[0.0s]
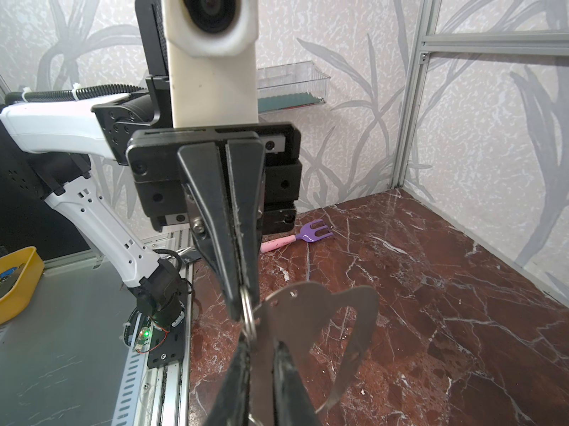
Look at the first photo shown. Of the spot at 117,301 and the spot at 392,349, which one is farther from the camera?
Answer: the spot at 117,301
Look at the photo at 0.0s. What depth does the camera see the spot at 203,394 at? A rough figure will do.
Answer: around 41 cm
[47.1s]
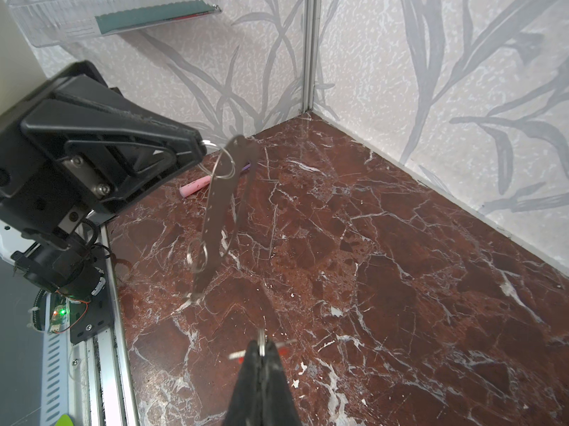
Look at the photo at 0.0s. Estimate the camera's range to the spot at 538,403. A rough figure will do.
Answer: around 39 cm
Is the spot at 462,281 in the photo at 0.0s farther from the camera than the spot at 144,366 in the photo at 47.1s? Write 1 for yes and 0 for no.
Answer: 1
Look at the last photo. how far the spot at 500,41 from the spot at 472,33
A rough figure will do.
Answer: around 5 cm
